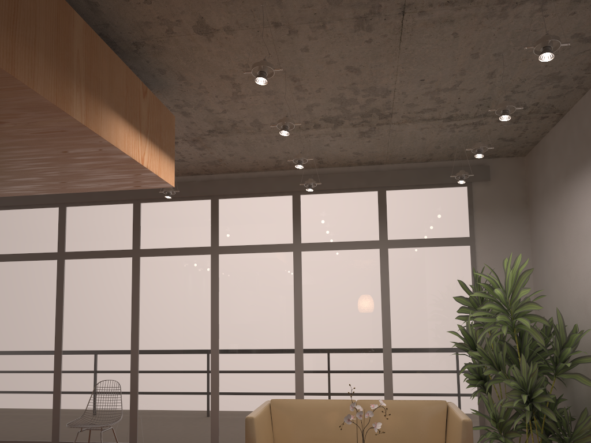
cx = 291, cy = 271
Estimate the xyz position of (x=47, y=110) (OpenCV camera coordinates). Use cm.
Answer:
(-121, -80, 252)

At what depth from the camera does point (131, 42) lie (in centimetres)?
335

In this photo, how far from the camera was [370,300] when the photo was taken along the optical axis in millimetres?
5913

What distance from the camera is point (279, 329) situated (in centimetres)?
604

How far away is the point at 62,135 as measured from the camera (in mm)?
2866

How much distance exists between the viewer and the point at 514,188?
5803mm

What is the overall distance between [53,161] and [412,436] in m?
3.59

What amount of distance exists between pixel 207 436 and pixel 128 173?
3.60 m

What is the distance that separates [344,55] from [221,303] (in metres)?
3.46

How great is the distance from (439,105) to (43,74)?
3207 mm

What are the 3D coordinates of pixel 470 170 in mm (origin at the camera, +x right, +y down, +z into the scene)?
(2047, -1154, 5846)

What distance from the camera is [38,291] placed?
654 centimetres

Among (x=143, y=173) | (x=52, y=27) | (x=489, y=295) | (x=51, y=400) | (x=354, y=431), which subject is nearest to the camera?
(x=52, y=27)

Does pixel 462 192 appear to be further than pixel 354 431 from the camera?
Yes

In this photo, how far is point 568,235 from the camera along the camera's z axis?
4658 mm

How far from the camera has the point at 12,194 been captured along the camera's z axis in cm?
414

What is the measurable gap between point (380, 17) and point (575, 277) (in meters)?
2.91

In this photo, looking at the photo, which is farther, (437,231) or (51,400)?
(51,400)

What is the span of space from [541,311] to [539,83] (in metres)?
2.48

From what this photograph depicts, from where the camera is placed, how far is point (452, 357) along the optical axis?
5.72m

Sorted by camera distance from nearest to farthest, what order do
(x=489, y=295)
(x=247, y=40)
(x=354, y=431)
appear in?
(x=247, y=40)
(x=489, y=295)
(x=354, y=431)

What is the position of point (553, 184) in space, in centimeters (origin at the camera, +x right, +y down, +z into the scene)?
(256, -85, 499)
